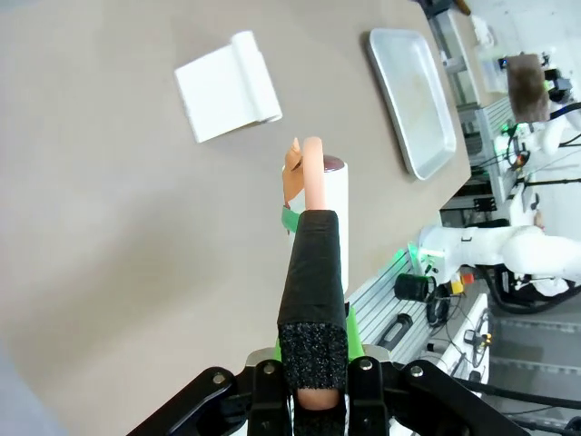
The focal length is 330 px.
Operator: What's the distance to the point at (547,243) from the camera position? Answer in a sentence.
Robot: It's roughly 663 millimetres from the lens.
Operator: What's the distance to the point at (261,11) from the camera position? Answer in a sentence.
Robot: It's roughly 464 millimetres from the lens.
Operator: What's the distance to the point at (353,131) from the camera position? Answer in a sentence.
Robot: It's roughly 592 millimetres from the lens.
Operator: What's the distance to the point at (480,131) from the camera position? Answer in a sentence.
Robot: It's roughly 1652 millimetres from the lens.
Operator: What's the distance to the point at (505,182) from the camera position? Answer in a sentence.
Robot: It's roughly 1771 millimetres from the lens.
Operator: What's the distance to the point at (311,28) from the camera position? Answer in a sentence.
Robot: It's roughly 532 millimetres from the lens.
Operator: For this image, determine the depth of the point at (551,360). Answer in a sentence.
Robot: That's 2299 millimetres.
